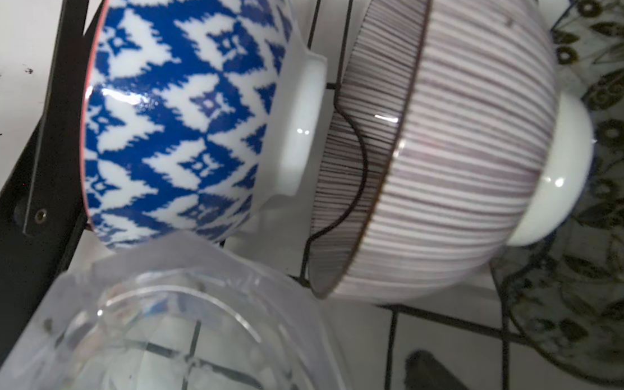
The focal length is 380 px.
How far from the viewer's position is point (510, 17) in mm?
90

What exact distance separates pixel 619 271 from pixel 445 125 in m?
0.115

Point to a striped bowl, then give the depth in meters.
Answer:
(448,125), 0.084 meters

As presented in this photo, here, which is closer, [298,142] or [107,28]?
[107,28]

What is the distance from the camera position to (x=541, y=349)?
0.447ft

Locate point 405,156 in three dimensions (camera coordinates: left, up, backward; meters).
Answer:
(-0.018, 0.008, -0.083)

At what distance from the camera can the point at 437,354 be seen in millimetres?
162

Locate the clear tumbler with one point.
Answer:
[169, 347]

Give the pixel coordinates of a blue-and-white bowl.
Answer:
[192,79]

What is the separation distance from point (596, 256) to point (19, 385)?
7.39 inches

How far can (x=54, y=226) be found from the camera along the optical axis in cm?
13.9

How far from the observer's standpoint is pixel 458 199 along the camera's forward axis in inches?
3.56

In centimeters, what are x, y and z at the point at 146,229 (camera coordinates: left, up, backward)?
(4.9, -1.0, -10.5)

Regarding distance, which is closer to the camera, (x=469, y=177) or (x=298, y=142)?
(x=469, y=177)

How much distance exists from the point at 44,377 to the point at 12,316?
0.084 m

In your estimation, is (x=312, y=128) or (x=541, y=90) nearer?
(x=541, y=90)

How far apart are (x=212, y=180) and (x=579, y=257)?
0.143 meters

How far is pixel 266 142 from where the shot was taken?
0.357 ft

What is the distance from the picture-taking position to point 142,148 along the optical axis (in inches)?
3.46

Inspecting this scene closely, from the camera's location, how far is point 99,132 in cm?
8.3
